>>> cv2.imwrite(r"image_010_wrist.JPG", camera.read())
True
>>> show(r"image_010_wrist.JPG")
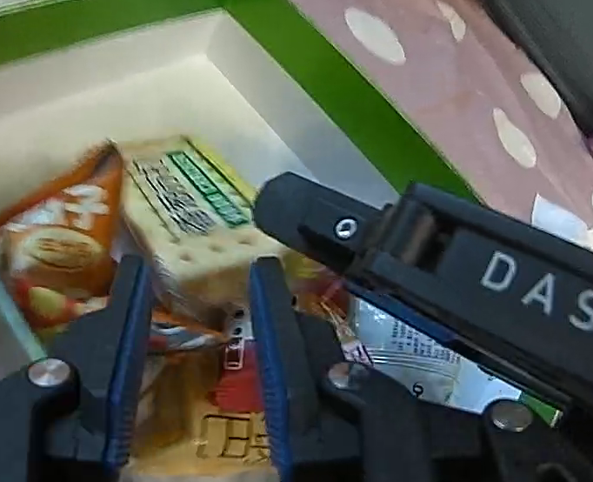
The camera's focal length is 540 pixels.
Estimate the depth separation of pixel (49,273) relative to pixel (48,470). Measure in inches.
About 3.3 inches.

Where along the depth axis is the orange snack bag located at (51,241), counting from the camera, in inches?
I'd say 6.0 inches.

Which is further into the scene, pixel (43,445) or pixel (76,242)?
The farther one is pixel (76,242).

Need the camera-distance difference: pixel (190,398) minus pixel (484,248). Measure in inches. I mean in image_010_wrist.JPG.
It's 3.6 inches deeper.

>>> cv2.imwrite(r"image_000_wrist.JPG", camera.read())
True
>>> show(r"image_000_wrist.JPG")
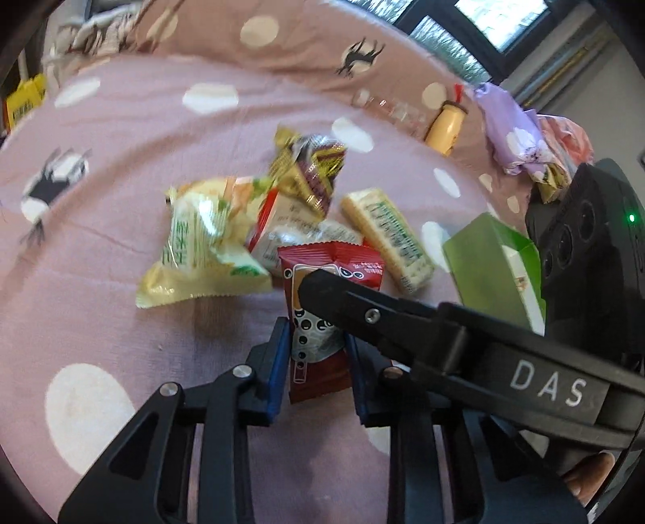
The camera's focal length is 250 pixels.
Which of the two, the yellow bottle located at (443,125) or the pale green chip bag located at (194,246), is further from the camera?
The yellow bottle is deeper.

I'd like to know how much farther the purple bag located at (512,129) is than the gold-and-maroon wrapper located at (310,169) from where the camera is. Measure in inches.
Just about 11.0 inches.

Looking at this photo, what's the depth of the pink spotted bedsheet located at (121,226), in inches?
Close to 4.7 inches.

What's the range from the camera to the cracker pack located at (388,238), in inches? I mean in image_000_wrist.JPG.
7.7 inches.

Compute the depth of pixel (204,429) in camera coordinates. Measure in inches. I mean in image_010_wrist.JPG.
Approximately 6.7 inches.

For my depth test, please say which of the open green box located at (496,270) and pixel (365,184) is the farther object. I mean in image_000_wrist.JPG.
Pixel (365,184), I'd say.

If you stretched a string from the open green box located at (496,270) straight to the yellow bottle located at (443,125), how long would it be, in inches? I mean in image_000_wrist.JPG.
I get 16.2 inches.

